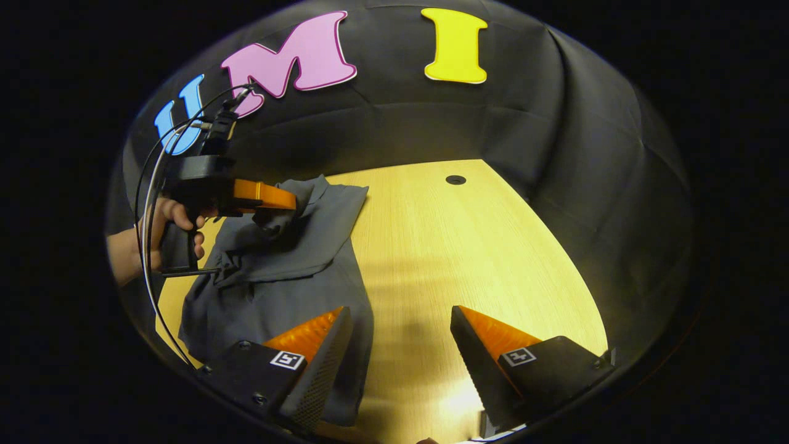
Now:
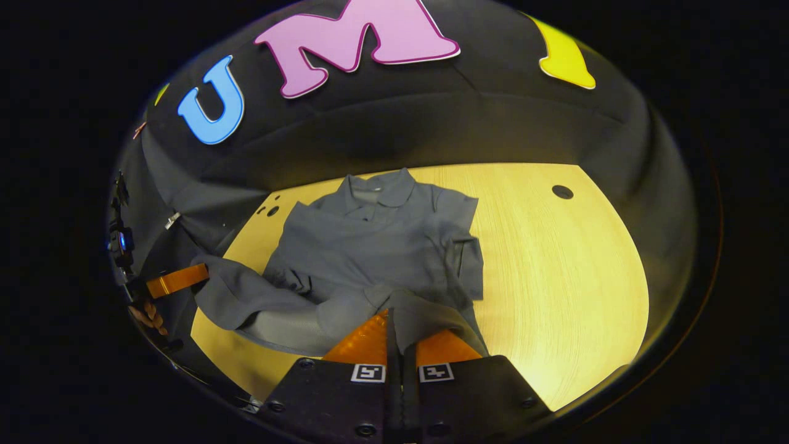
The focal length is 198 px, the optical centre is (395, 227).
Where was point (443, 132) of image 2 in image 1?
[349, 142]
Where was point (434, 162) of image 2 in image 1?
[347, 169]
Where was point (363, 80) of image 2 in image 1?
[288, 103]
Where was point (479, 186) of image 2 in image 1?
[379, 183]
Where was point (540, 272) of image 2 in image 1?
[419, 240]
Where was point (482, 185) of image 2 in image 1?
[382, 182]
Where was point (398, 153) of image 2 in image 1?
[316, 163]
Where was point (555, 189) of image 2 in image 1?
[448, 178]
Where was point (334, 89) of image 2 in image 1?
[267, 111]
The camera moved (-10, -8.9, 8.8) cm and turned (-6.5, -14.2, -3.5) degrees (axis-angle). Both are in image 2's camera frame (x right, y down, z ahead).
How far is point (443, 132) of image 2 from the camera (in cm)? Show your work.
Match in image 1: (349, 142)
Lens distortion: too large to triangulate
Estimated depth ~ 40.3 cm
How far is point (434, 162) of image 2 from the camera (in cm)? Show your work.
Match in image 1: (347, 169)
Lens distortion: too large to triangulate
Estimated depth ~ 50.7 cm
